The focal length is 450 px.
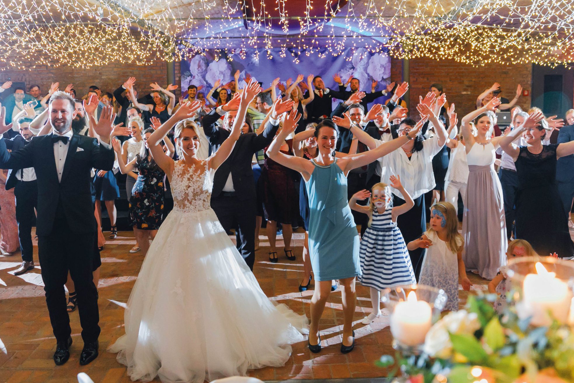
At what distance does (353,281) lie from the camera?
313cm

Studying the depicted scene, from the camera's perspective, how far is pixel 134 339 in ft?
10.1

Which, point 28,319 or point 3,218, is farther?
point 3,218

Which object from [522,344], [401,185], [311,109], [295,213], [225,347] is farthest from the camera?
[311,109]

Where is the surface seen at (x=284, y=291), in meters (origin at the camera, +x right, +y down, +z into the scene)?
(-0.02, 0.96, 4.40)

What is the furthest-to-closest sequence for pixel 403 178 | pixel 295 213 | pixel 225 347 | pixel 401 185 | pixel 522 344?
pixel 295 213 → pixel 403 178 → pixel 401 185 → pixel 225 347 → pixel 522 344

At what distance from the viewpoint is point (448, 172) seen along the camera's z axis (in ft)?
16.6

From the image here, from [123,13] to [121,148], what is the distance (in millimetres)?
4253

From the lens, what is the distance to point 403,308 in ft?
3.12

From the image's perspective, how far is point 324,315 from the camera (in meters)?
3.86

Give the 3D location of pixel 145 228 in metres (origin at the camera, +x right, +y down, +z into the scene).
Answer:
(-1.50, 0.39, 4.78)

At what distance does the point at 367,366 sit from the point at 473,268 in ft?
7.58

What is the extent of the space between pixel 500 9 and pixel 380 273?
6830mm

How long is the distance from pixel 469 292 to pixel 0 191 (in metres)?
5.73

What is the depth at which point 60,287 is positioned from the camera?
3.11 meters

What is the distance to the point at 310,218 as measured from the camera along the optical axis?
127 inches

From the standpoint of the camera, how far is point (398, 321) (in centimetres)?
93

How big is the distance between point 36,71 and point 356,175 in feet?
26.3

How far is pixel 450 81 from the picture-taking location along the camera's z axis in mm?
10132

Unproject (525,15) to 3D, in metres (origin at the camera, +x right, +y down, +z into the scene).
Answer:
(4.23, -3.12, 7.81)

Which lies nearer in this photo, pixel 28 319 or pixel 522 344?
pixel 522 344

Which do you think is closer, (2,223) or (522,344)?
(522,344)

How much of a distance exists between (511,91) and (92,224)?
10.1 meters
